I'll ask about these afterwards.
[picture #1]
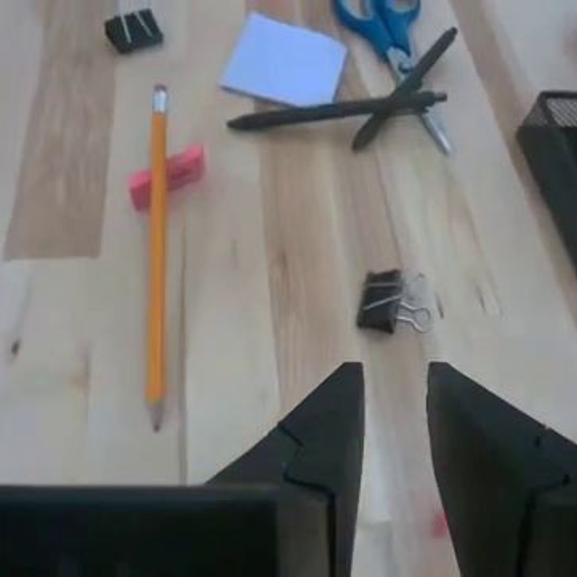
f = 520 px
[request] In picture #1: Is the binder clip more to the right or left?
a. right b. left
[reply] a
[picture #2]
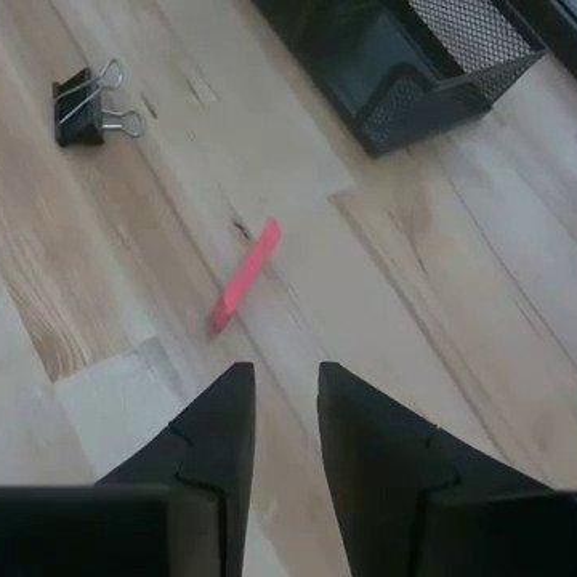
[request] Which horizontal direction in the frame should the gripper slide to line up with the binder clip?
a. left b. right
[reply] a
